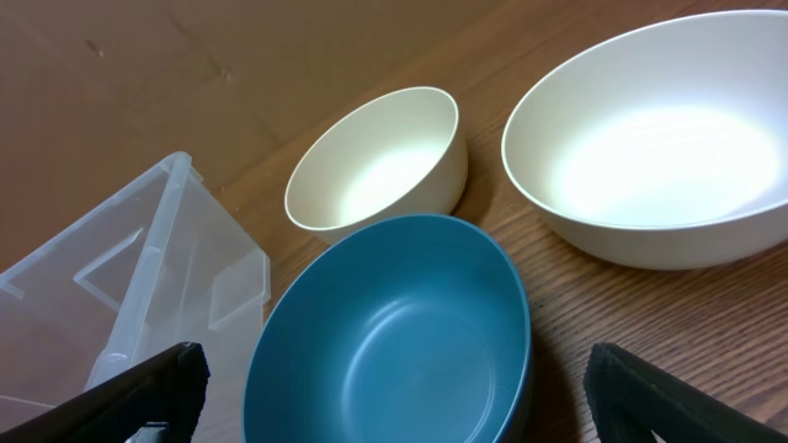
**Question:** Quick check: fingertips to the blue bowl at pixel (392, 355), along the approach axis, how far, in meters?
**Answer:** Roughly 0.133 m ahead of the tips.

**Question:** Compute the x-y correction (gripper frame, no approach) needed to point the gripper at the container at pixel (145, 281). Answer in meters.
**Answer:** Move 0.141 m left and 0.056 m down.

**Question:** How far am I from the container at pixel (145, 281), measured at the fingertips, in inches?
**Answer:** My estimate: 7.6 in.

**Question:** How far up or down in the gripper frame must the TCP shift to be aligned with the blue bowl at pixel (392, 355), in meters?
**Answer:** Shift 0.121 m down.

